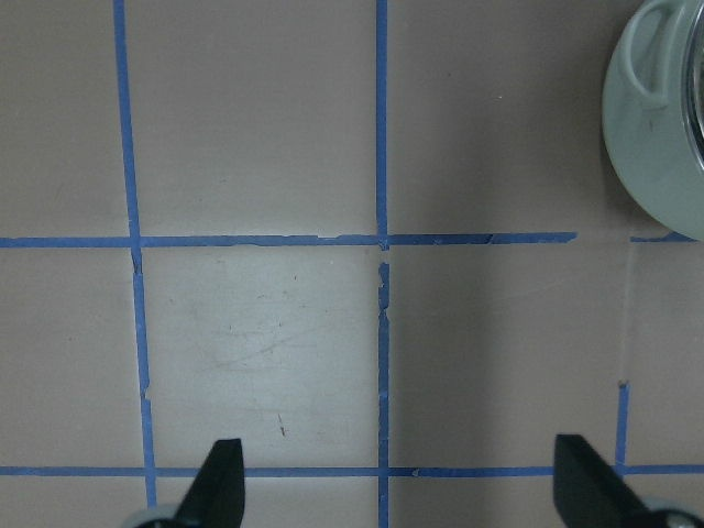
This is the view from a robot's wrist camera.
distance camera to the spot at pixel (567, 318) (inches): 19.5
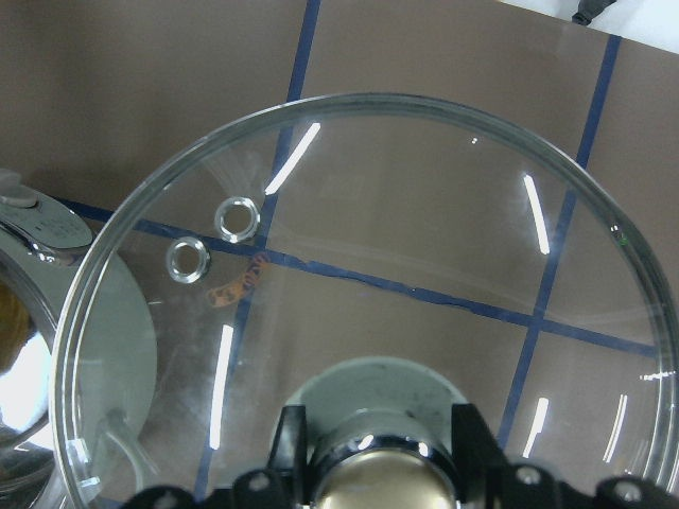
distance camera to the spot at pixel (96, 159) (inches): 15.3
